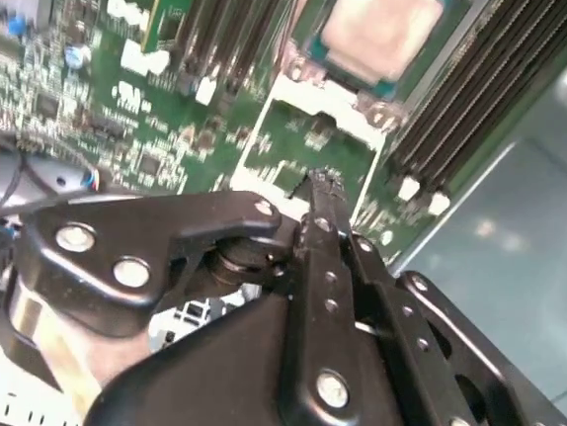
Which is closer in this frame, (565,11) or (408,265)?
(565,11)

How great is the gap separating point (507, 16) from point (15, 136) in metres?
0.256

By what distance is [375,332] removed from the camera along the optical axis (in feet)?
0.297

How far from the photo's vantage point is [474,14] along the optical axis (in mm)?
175

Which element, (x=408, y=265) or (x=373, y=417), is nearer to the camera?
(x=373, y=417)

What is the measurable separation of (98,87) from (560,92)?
22.8 centimetres

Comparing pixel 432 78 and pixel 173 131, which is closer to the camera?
pixel 432 78

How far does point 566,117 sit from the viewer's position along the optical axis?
0.175 metres

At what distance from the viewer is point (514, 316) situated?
27.7 centimetres

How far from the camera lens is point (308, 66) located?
0.186m

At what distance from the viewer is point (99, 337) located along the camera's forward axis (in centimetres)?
6.6

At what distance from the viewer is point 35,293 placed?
6.7cm

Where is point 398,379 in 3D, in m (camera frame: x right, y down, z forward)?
(0.023, 0.033, 0.077)

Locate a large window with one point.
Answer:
(323,98)

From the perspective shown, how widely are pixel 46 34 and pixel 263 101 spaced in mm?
107

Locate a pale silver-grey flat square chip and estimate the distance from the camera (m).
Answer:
(382, 30), 0.174 m

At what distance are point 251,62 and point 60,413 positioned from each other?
0.715ft

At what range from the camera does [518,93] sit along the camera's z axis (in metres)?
0.193

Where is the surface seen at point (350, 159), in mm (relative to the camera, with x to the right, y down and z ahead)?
(37, -29, 217)
